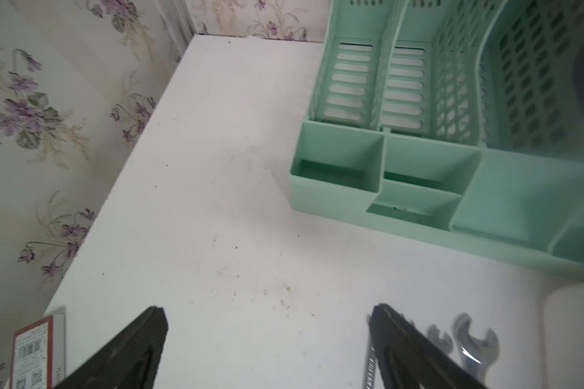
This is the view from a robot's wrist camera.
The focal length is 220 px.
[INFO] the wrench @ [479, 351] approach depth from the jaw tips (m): 0.06
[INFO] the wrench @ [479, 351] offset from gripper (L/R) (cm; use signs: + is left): -20
